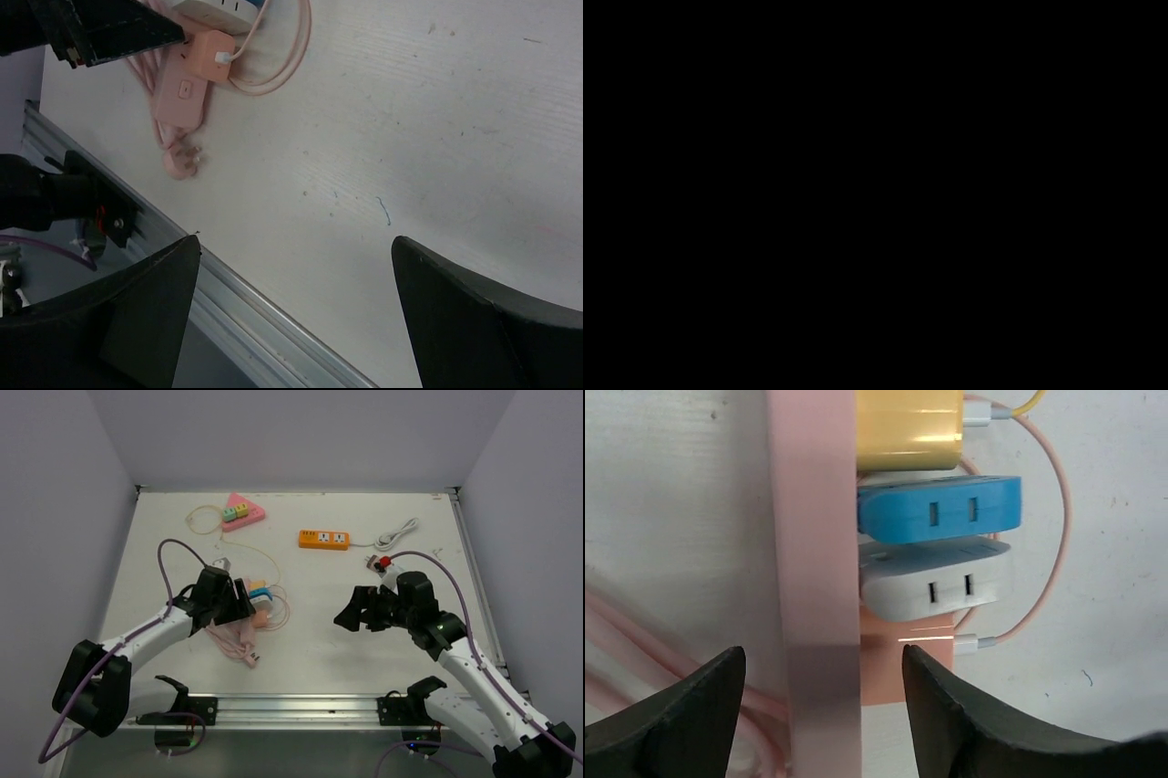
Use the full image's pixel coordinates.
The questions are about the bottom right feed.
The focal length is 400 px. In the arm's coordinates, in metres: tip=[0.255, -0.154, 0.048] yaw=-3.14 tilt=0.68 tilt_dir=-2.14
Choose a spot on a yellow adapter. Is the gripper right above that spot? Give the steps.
Yellow adapter: pixel (910, 407)
Spot straight below the gripper: (824, 650)
Gap right in the image ≈ 0.031 m
Gap up in the image ≈ 0.085 m
Image right, in the arm's axes = (cos(yaw), sin(yaw)) = (cos(-3.14), sin(-3.14)) = (-1.000, -0.002)
Image up, in the arm's axes = (-sin(yaw), cos(yaw)) = (0.002, -1.000)
Move = gap right × image right + gap up × image up = 0.031 × (-1.000, -0.002) + 0.085 × (0.002, -1.000) = (-0.031, -0.085) m
New position = tip + move = (0.255, -0.154) + (-0.031, -0.085) = (0.224, -0.239) m
Distance to move = √((-0.031)² + (-0.085)²) = 0.090 m
Lined up (within 0.02 m)? 0.090 ≥ 0.02, so no
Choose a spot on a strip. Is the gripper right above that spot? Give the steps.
Strip: pixel (814, 541)
Spot straight below the gripper: (824, 650)
Gap right in the image ≈ -0.006 m
Gap up in the image ≈ 0.042 m
Image right, in the arm's axes = (cos(yaw), sin(yaw)) = (cos(-3.14), sin(-3.14)) = (-1.000, -0.002)
Image up, in the arm's axes = (-sin(yaw), cos(yaw)) = (0.002, -1.000)
Move = gap right × image right + gap up × image up = -0.006 × (-1.000, -0.002) + 0.042 × (0.002, -1.000) = (0.006, -0.042) m
New position = tip + move = (0.255, -0.154) + (0.006, -0.042) = (0.261, -0.196) m
Distance to move = √(0.006² + (-0.042)²) = 0.042 m
Lined up (within 0.02 m)? 0.042 ≥ 0.02, so no
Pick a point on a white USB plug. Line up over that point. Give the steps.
White USB plug: pixel (968, 642)
Spot straight below the gripper: (824, 650)
Gap right in the image ≈ 0.068 m
Gap up in the image ≈ -0.008 m
Image right, in the arm's axes = (cos(yaw), sin(yaw)) = (cos(-3.14), sin(-3.14)) = (-1.000, -0.002)
Image up, in the arm's axes = (-sin(yaw), cos(yaw)) = (0.002, -1.000)
Move = gap right × image right + gap up × image up = 0.068 × (-1.000, -0.002) + (-0.008) × (0.002, -1.000) = (-0.068, 0.008) m
New position = tip + move = (0.255, -0.154) + (-0.068, 0.008) = (0.187, -0.146) m
Distance to move = √((-0.068)² + 0.008²) = 0.068 m
Already lined up (within 0.02 m)? 0.068 ≥ 0.02, so no
